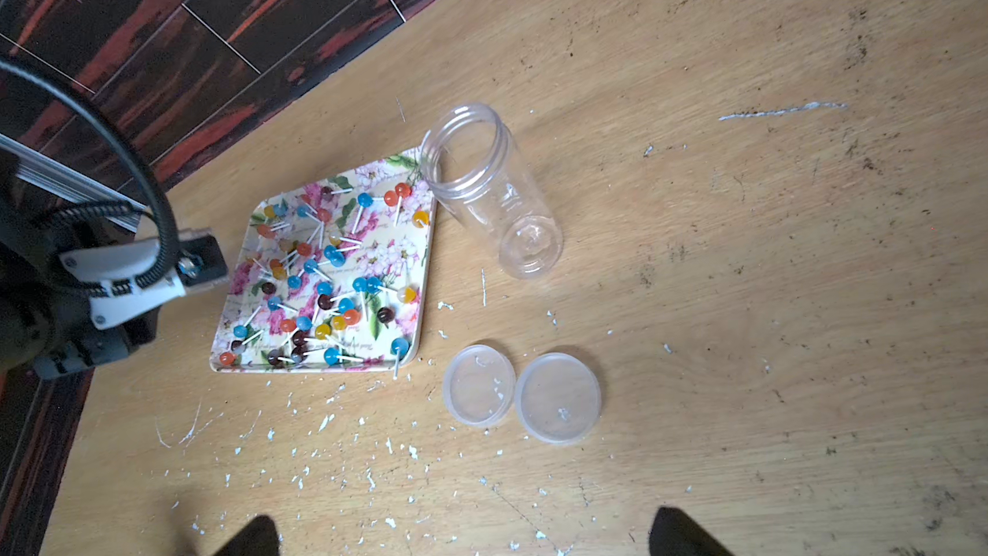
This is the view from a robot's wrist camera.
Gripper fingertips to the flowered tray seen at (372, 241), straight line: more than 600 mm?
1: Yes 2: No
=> 2
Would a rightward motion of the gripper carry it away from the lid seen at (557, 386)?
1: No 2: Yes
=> 1
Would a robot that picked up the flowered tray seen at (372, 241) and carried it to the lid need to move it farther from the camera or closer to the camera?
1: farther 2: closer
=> 2
